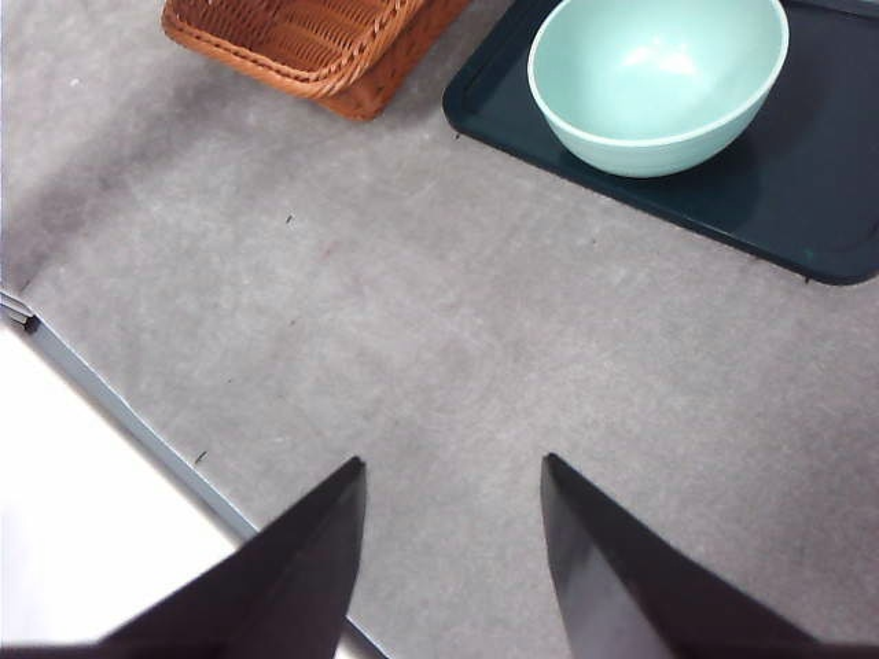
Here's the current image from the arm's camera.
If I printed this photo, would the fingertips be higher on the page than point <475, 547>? yes
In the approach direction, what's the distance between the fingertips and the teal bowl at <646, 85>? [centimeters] approx. 28.4 cm
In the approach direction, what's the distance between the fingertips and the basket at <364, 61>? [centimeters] approx. 28.3 cm
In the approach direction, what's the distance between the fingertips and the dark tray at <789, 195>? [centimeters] approx. 21.0 cm
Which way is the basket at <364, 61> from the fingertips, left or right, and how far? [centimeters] left: 4.9 cm
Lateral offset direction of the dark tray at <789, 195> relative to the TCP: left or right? right
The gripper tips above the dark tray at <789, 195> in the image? no
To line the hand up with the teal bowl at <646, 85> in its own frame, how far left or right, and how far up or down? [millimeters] right: 114 mm / up: 73 mm
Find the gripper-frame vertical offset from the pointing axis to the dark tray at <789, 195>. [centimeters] up: 2.1 cm
